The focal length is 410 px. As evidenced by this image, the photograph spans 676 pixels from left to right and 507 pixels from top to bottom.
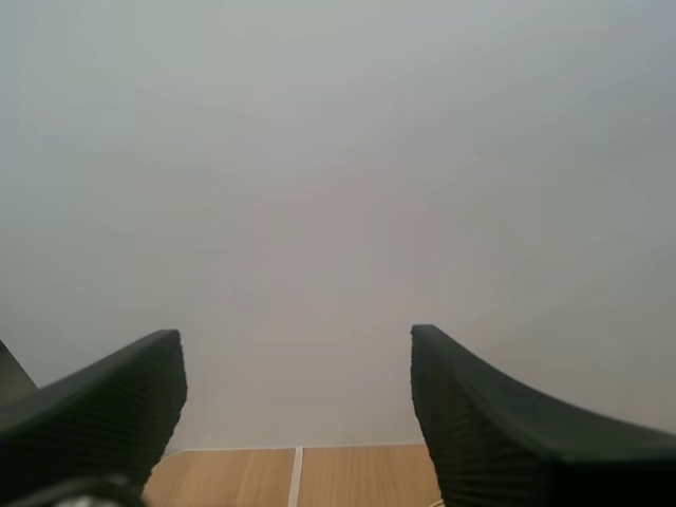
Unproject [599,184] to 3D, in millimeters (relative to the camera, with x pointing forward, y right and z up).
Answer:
(378, 236, 63)

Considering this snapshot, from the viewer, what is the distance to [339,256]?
430mm

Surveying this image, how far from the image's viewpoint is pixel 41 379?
53.7 centimetres

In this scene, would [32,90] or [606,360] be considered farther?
[606,360]

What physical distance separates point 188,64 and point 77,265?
261 millimetres

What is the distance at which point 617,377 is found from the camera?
482 millimetres

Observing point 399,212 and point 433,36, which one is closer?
point 433,36

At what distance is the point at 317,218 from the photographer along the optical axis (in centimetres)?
41.0

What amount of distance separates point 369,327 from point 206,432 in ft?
0.97

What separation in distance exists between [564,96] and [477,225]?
5.24 inches

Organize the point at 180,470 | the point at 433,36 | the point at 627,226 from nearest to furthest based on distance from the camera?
the point at 433,36 → the point at 627,226 → the point at 180,470

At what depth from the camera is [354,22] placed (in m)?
0.32

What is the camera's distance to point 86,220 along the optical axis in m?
0.42

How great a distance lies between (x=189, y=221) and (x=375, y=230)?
189 millimetres

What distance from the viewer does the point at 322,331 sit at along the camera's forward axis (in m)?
0.48

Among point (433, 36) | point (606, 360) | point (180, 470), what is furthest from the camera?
point (180, 470)

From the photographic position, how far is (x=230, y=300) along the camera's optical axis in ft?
1.52

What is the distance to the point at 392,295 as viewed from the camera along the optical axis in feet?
1.47

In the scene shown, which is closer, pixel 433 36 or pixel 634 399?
pixel 433 36

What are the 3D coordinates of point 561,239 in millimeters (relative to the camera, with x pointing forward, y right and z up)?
(406, 215, 13)

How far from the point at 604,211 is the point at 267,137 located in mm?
326

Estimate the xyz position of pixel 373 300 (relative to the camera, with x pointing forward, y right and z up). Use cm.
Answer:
(45.3, 3.1, -5.3)

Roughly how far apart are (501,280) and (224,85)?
32.9cm
